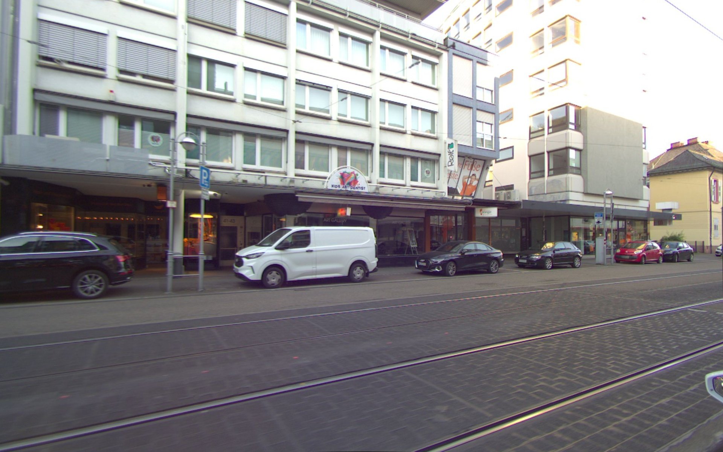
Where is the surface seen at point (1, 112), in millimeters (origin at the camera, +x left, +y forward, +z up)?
(11532, 11786, 3558)

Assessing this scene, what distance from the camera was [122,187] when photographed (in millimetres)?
14157

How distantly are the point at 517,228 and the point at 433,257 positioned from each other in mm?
15640

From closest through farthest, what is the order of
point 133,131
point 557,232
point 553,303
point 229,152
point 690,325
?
point 690,325 < point 553,303 < point 133,131 < point 229,152 < point 557,232

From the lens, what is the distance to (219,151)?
15.5 metres

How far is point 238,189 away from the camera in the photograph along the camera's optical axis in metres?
15.1

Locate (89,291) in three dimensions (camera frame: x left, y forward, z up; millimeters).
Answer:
(7635, 10287, -1678)

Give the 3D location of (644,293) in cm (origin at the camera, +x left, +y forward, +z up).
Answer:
(-705, 934, -156)

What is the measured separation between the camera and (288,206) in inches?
631

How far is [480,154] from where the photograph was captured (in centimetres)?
2308

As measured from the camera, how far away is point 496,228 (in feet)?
89.2

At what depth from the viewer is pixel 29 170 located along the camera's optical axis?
11.1 m

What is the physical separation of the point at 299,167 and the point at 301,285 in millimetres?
6901

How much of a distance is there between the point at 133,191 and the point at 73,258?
268 inches

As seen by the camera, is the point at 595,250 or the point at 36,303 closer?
the point at 36,303

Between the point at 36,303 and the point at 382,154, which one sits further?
the point at 382,154

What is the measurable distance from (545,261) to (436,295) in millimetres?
12565

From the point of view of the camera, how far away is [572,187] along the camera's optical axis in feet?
92.1

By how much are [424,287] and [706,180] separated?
46.5 meters

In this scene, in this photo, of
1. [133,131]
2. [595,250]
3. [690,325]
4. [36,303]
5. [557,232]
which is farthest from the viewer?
[557,232]

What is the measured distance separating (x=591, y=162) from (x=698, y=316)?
85.5ft

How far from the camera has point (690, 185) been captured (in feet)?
135

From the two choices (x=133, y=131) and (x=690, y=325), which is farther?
(x=133, y=131)
